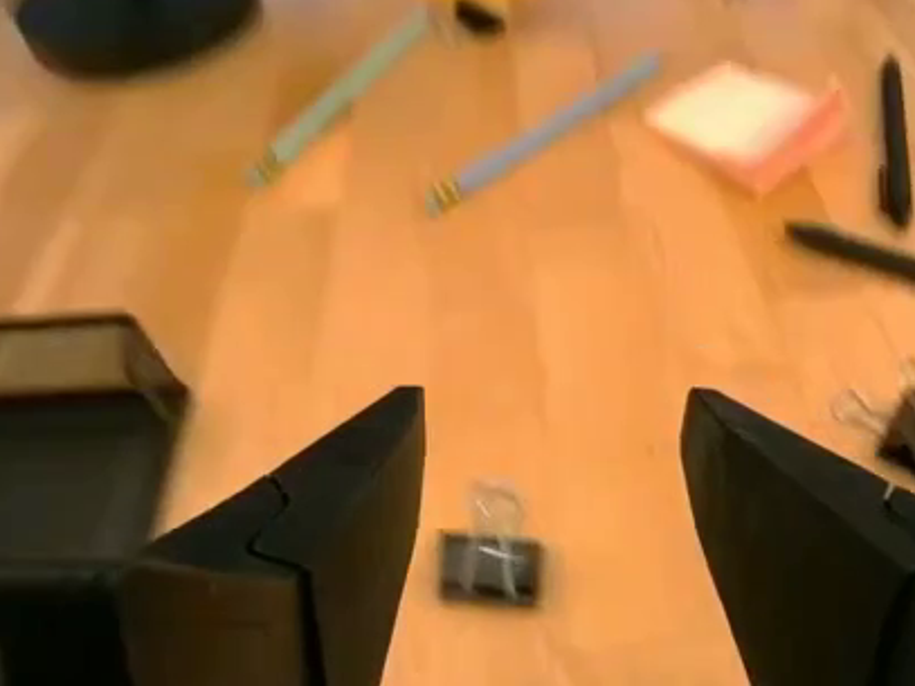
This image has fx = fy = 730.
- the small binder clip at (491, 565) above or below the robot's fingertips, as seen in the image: Below.
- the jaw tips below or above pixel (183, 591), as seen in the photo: Above.
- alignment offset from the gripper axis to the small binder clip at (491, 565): Left 1cm and down 11cm.
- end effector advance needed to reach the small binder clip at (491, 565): 10cm.
